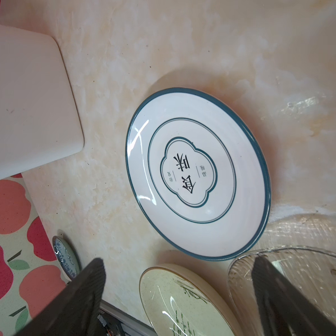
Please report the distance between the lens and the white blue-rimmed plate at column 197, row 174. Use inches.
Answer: 8.1
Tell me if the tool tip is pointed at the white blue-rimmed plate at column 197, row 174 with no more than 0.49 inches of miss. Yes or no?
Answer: No
